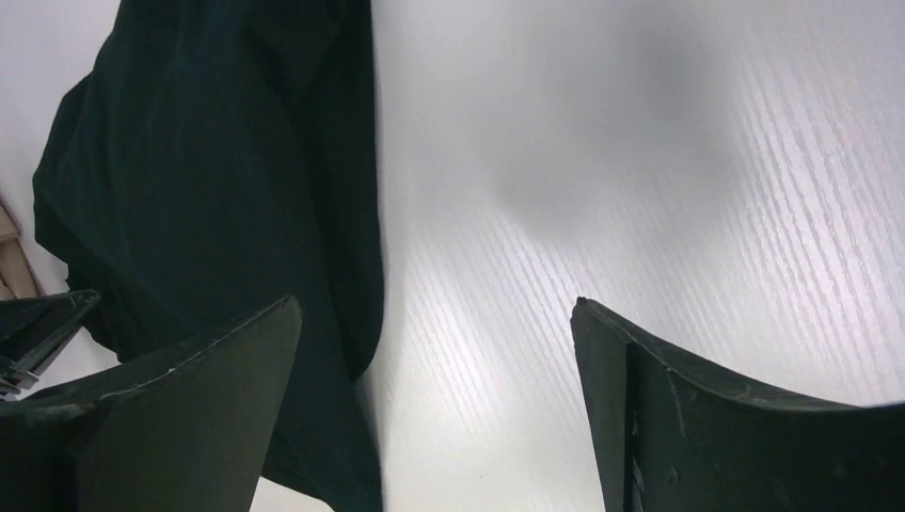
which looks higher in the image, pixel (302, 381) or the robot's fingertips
the robot's fingertips

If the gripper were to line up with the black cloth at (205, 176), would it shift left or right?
left

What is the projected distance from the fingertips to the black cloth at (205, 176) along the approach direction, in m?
0.09 m

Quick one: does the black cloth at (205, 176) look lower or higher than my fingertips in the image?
higher

